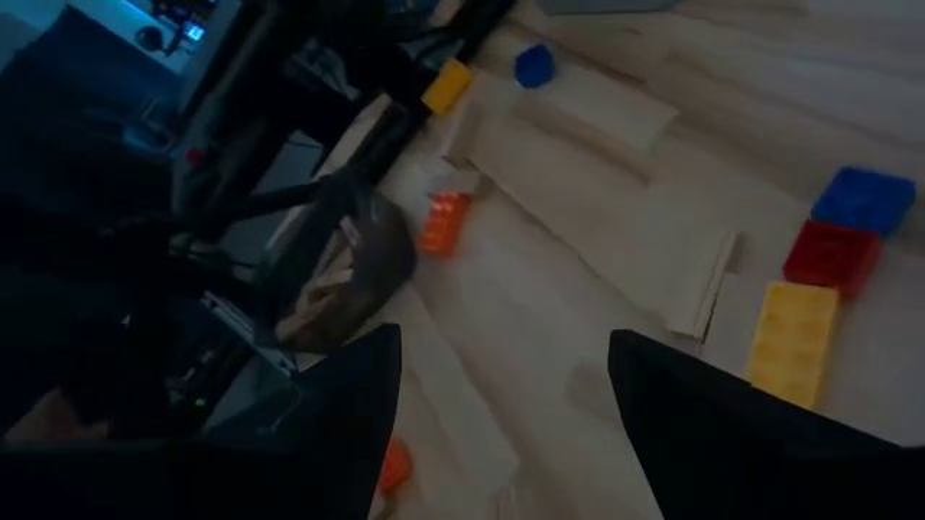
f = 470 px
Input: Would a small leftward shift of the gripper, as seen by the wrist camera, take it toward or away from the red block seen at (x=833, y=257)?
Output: away from
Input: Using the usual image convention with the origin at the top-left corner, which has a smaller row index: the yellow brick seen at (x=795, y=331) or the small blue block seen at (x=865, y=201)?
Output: the small blue block
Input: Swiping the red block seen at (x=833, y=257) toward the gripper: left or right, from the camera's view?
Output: left
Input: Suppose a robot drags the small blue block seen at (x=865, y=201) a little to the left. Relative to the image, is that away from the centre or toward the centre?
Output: toward the centre
